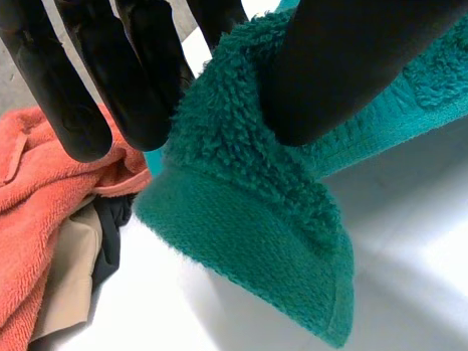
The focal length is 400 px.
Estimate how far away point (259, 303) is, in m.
0.209
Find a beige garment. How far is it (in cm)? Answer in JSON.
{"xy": [67, 291], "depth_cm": 29.4}
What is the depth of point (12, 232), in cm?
29.1
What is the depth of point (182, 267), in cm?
26.8
